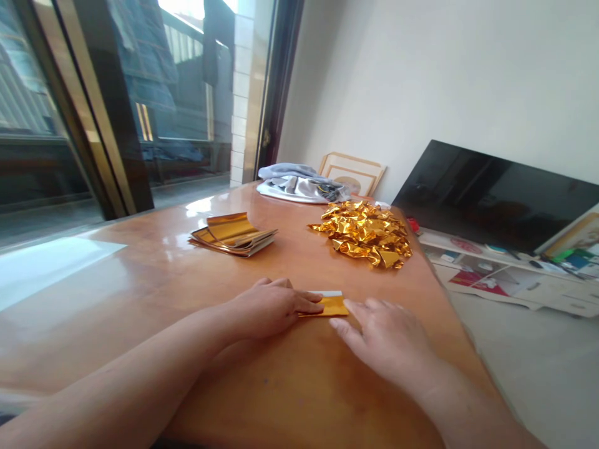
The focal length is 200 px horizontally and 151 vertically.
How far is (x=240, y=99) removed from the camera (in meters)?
1.316

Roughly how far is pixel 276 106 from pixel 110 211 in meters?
1.076

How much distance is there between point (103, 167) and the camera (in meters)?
0.743

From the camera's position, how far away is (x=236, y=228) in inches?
20.96

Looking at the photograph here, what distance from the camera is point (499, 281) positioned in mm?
1425

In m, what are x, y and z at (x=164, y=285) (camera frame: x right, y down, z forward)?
(-0.219, 0.137, 0.380)

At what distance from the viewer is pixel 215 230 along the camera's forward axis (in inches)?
20.16

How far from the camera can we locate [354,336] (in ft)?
0.796

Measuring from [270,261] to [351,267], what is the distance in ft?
0.656

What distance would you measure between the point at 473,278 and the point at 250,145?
2387 millimetres

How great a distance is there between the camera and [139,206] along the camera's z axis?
0.799m

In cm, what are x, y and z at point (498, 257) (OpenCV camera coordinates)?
(153.6, 33.9, 126.5)

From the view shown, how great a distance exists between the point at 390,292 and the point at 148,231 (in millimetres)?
583

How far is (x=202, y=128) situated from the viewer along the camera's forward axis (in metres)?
3.699

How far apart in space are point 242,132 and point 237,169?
0.324 m

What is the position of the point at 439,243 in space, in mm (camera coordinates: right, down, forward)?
(1020, 183, 1273)

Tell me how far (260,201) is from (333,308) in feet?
4.623

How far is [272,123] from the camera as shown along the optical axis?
1.296m
